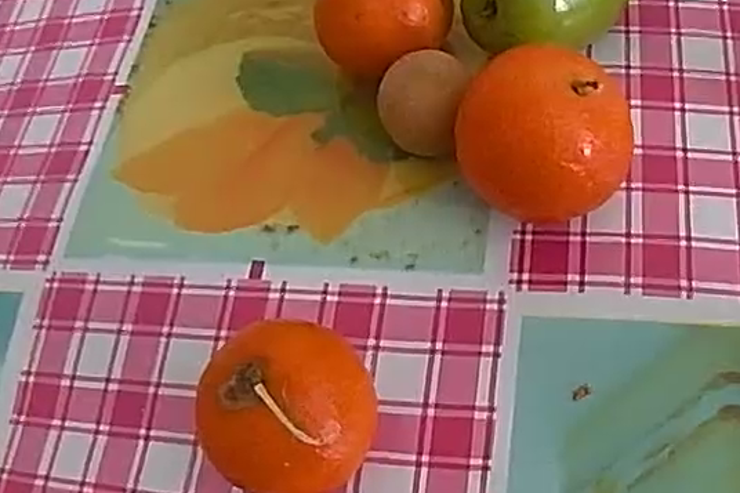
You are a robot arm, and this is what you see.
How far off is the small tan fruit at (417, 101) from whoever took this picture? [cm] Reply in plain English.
Depth: 19.8cm.
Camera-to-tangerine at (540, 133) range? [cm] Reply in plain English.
17.6cm from the camera.
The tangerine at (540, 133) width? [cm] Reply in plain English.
Maybe 3.9cm.
